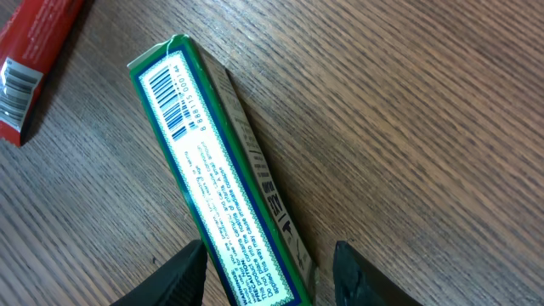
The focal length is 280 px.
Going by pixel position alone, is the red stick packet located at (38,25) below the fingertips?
No.
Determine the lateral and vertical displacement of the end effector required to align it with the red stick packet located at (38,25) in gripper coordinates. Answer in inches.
It's 4.4 inches left and 2.8 inches up in the gripper's frame.
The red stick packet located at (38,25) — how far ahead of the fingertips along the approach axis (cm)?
7.1 centimeters more.
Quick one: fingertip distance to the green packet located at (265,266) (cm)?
Around 1.2 centimeters, I'd say.
